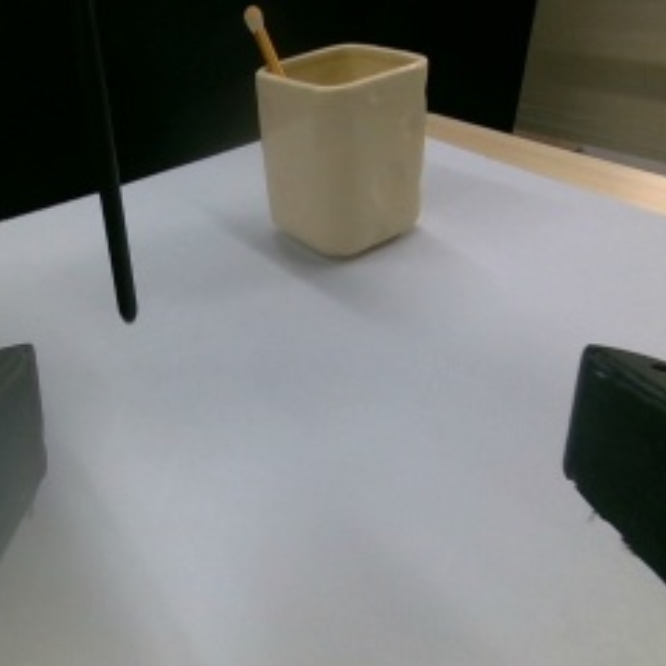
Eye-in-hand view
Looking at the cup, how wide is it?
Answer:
97 mm
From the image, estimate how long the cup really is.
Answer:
140 mm
